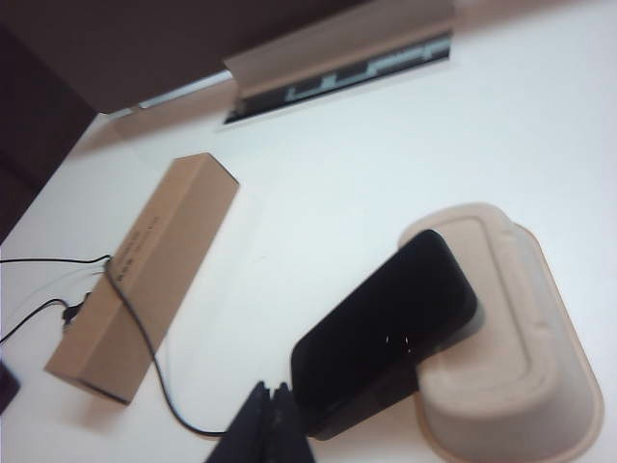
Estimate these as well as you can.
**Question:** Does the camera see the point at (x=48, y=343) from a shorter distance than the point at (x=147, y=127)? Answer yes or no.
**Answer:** Yes.

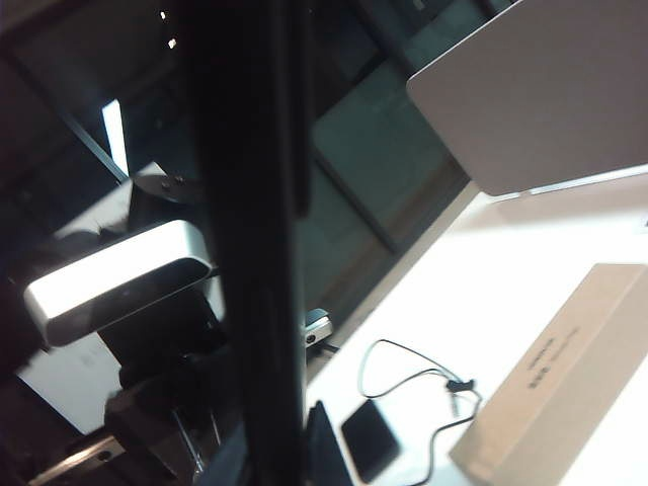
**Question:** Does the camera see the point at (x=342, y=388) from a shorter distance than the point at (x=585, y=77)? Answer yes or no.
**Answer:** No.

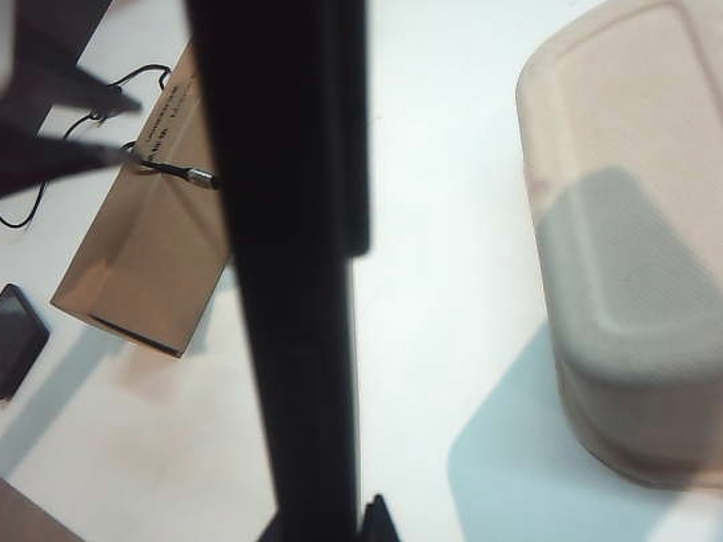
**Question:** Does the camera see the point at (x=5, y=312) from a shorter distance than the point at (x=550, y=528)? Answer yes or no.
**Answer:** No.

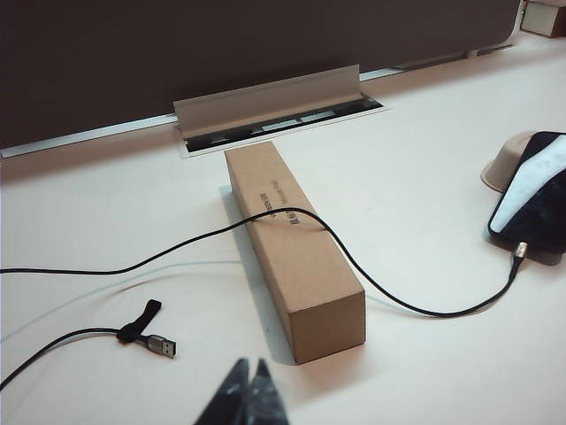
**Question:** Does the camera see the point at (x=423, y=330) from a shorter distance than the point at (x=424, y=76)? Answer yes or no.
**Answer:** Yes.

